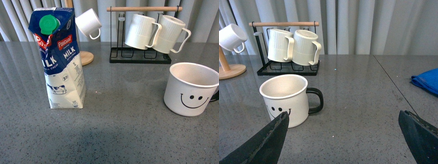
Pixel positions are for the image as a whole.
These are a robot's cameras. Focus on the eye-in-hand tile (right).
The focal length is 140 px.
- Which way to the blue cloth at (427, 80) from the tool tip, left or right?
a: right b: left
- a
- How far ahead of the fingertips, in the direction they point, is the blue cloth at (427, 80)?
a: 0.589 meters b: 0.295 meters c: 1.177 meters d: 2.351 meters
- b
